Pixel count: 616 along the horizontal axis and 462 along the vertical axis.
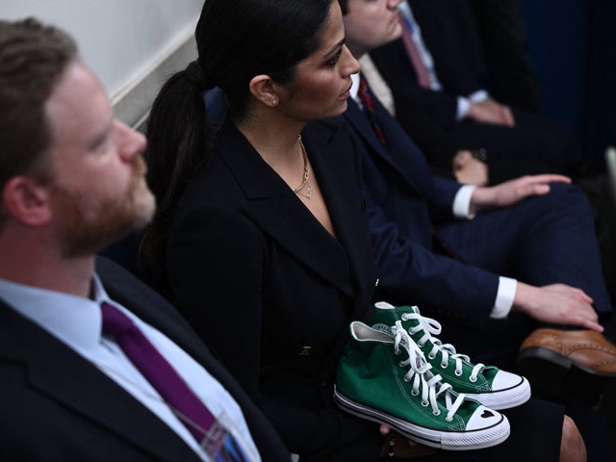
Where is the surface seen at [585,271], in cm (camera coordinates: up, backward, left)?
(-10, -212, -70)

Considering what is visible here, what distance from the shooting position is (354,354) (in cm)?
158

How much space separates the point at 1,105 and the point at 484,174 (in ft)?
6.46

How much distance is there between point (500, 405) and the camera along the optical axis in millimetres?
1571

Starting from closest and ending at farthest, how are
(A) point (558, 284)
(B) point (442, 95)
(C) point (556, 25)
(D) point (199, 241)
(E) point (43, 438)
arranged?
(E) point (43, 438) → (D) point (199, 241) → (A) point (558, 284) → (B) point (442, 95) → (C) point (556, 25)

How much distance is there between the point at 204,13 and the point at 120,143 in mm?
551

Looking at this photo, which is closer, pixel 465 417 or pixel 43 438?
pixel 43 438

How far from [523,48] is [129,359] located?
282 centimetres

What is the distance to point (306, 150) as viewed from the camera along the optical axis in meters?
1.76

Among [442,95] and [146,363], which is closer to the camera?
[146,363]

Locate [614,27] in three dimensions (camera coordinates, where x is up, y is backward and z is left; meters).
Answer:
(0.92, -3.80, -1.38)

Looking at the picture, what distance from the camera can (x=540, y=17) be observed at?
395cm

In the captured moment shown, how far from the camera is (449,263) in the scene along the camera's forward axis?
198 cm

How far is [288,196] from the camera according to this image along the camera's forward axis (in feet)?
5.11

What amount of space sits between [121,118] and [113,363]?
81 centimetres

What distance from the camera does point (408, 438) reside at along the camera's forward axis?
5.09 ft

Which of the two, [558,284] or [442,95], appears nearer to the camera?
[558,284]

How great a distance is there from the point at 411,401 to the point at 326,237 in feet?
1.11

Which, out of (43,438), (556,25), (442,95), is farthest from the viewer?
(556,25)

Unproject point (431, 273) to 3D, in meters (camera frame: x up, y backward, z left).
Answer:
(-0.10, -1.95, -0.29)

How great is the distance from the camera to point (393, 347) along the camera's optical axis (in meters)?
1.54

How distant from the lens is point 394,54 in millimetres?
2949

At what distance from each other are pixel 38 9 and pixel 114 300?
2.02ft
